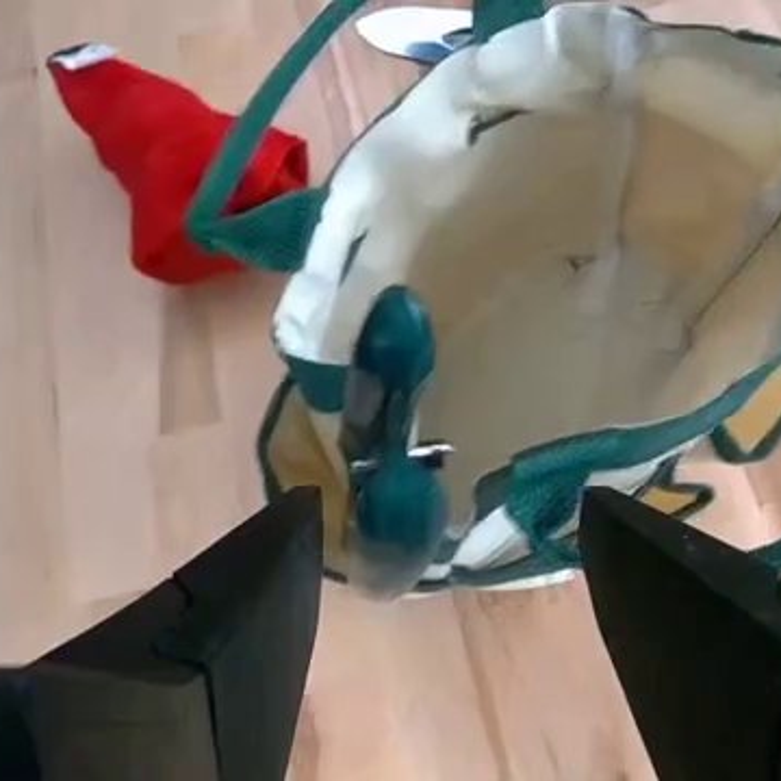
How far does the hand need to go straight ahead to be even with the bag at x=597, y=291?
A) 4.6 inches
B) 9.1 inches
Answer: B)
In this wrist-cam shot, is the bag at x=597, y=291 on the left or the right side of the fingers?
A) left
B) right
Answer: B)
